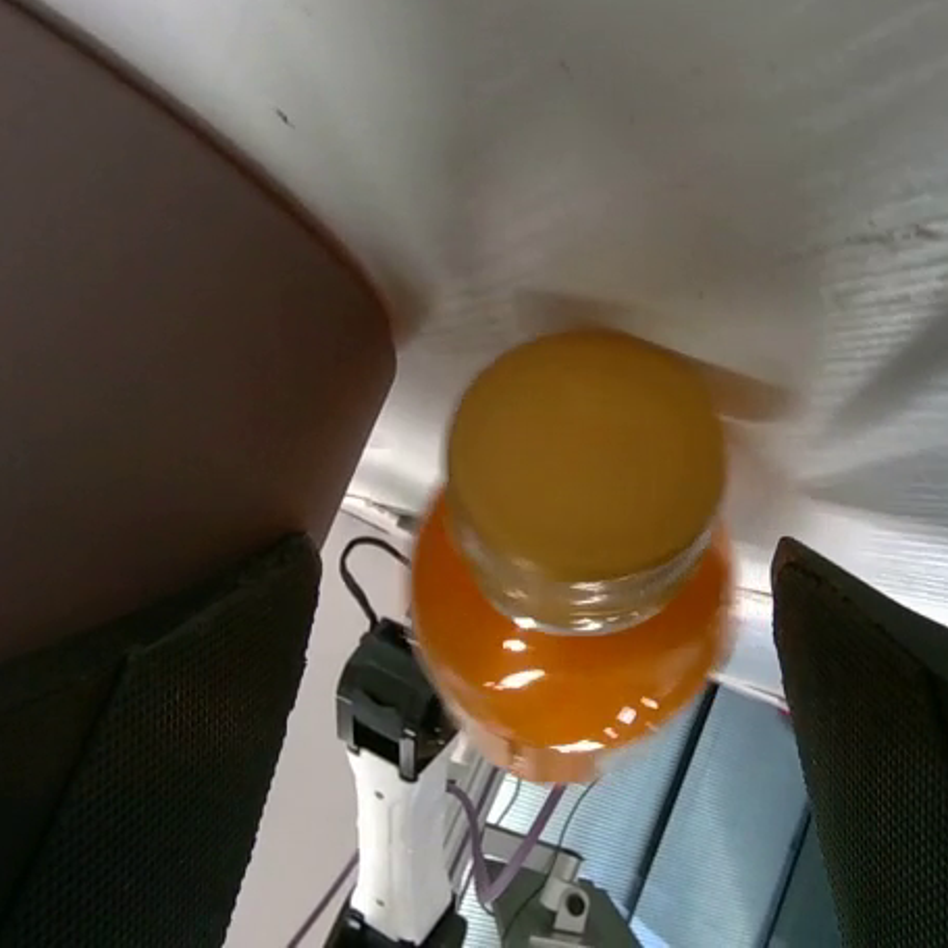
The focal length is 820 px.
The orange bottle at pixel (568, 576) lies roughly 0.049 m from the fingertips.
